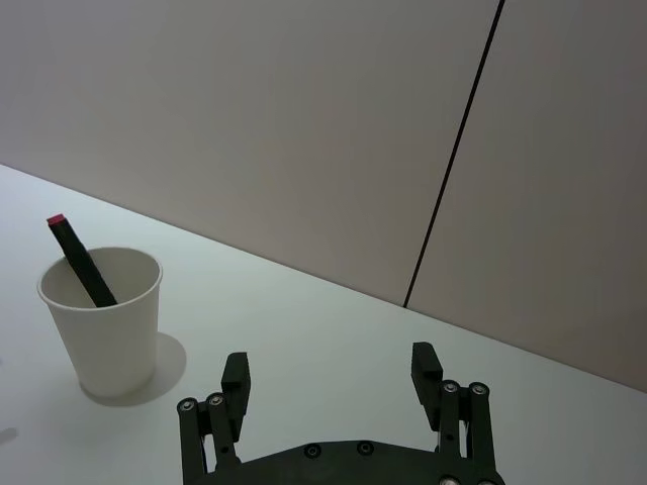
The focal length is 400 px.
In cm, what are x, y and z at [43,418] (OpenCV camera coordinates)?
(-23.6, 15.0, 33.6)

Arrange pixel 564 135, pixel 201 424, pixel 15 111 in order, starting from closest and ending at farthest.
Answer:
pixel 201 424 < pixel 564 135 < pixel 15 111

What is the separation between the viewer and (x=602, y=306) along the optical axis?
43.1 centimetres

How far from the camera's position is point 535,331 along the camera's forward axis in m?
0.476

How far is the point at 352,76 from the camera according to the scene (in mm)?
423

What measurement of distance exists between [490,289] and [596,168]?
171mm

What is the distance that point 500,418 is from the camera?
40.8 cm

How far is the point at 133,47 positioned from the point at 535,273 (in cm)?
55.8

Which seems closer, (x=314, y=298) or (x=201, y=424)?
(x=201, y=424)

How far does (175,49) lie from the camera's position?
18.99 inches

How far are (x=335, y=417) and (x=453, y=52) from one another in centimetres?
36.9

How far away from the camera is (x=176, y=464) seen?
32.0 centimetres

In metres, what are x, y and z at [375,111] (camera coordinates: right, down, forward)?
(0.059, -0.143, 0.431)

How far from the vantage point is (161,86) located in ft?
1.686

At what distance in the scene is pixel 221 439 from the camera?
13.7 cm

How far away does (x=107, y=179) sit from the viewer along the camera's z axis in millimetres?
623

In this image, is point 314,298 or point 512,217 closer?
point 512,217

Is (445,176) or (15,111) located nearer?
(445,176)

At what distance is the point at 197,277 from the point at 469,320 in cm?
35.5

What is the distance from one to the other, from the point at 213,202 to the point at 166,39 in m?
0.212

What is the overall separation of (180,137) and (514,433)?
53.0cm

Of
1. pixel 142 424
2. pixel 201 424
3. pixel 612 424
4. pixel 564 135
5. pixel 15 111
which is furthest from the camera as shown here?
pixel 15 111

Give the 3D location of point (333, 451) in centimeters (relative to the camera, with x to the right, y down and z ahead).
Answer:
(0.4, 6.1, 11.6)
